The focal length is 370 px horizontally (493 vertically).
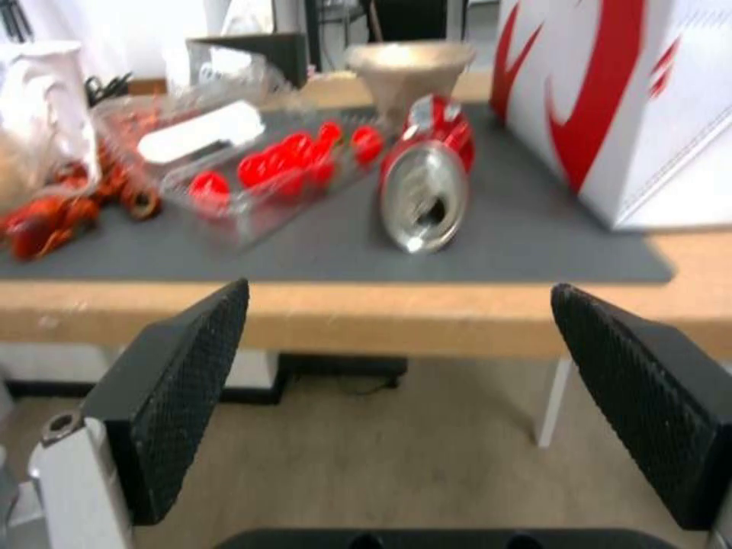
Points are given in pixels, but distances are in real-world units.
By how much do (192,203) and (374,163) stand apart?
17.2 cm

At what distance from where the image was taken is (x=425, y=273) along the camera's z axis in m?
0.234

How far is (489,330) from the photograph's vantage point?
20.3 cm

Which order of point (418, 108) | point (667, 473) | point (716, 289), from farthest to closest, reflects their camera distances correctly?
point (418, 108)
point (716, 289)
point (667, 473)

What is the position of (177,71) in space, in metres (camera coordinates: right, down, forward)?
(-0.275, -0.220, 0.531)

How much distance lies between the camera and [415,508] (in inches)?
37.27

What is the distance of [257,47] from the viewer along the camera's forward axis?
68.3cm

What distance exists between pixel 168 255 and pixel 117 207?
0.106 metres

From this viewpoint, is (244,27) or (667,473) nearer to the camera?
(667,473)

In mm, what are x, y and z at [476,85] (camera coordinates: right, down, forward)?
(192, -248, 643)

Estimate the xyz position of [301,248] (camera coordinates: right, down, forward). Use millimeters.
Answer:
(-47, -14, 266)

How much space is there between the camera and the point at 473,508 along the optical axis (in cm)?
94.2

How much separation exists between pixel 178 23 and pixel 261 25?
7.31 inches

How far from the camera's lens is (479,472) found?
3.325 feet

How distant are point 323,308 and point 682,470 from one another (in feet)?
0.556

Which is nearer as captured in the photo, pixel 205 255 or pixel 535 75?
pixel 205 255

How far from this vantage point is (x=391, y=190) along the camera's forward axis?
0.776 ft

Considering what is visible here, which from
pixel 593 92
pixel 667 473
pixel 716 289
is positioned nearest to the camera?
pixel 667 473

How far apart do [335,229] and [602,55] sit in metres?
0.209

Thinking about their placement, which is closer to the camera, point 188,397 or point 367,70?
point 188,397

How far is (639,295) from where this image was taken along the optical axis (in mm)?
204

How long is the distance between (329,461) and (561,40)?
37.57 inches

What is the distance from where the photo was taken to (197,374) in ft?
0.291
